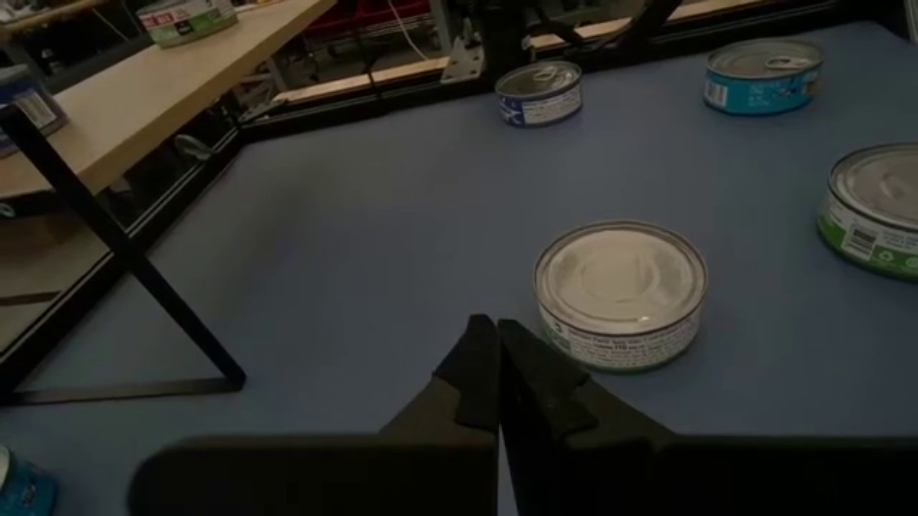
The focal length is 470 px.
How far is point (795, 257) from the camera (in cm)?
26.1
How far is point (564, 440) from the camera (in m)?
0.061
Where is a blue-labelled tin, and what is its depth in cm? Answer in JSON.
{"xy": [763, 70], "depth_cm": 37.0}
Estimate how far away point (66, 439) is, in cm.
28.6
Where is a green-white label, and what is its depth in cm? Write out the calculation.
Position in the image: (881, 245)
Opposite edges: (861, 261), (878, 224)
Size in the image = √((878 - 861)² + (261 - 224)²) = 41 px
True size ≈ 2.0 cm
Distance from the camera = focal length · true size / size in the image = 470 · 2.0 / 41 = 22.9 cm
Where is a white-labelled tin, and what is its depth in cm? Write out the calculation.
Position in the image: (620, 280)
Opposite edges: (537, 296), (703, 296)
Size in the image = 703 - 537 = 166 px
True size ≈ 7.8 cm
Distance from the camera = focal length · true size / size in the image = 470 · 7.8 / 166 = 22.1 cm
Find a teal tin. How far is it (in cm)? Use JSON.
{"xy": [26, 485], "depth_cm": 24.1}
